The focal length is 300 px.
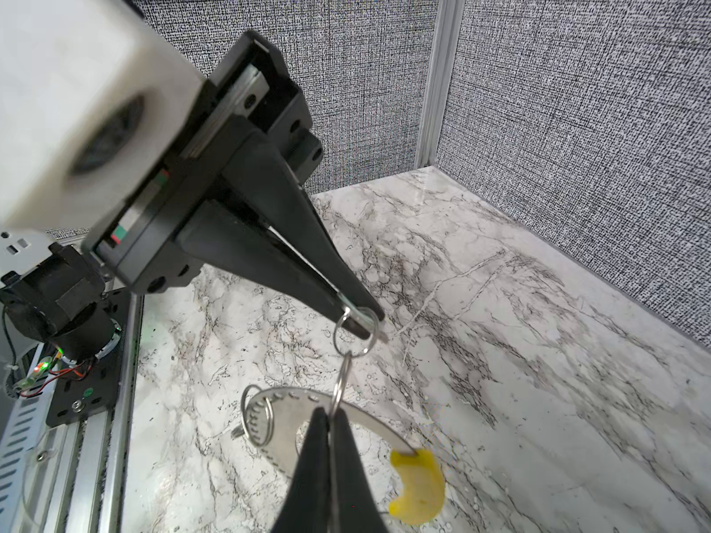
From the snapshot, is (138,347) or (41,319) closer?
(41,319)

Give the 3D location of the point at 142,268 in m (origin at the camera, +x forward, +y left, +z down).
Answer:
(0.100, 0.075, 0.000)

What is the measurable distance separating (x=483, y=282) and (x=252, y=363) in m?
0.382

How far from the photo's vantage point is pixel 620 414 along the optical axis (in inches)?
14.60

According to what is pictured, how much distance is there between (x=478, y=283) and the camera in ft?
1.680

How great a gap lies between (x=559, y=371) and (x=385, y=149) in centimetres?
61.1

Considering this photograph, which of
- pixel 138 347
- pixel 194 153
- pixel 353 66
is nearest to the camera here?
pixel 194 153

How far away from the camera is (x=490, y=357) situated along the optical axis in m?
0.415

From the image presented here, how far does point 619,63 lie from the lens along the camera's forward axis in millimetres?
460

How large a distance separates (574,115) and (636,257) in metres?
0.240

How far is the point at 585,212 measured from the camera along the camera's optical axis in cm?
55.8

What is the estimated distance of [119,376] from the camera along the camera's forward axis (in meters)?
0.367

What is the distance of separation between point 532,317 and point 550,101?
371mm

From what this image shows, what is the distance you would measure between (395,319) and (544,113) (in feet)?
1.512

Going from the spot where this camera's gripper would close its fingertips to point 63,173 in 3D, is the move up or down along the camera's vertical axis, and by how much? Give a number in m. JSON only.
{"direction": "up", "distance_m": 0.060}

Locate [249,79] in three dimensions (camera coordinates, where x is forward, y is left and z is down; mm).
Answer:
(108, 40, -66)

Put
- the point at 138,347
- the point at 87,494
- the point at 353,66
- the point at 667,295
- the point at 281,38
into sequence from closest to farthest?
the point at 87,494 → the point at 138,347 → the point at 667,295 → the point at 281,38 → the point at 353,66

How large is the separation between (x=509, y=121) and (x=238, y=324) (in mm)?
642

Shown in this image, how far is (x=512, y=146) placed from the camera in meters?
0.643

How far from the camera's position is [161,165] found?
101 mm

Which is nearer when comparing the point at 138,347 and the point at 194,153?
the point at 194,153

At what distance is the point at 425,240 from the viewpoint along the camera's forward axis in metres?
0.589

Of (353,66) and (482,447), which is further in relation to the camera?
(353,66)

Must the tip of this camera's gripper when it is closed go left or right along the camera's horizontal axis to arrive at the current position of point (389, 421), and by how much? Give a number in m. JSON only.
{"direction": "right", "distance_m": 0.046}

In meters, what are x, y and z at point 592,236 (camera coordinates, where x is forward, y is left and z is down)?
(0.558, -0.414, -0.051)

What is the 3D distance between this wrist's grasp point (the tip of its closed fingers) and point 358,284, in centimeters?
4.7

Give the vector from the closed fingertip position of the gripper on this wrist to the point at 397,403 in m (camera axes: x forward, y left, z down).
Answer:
(0.271, -0.057, 0.105)
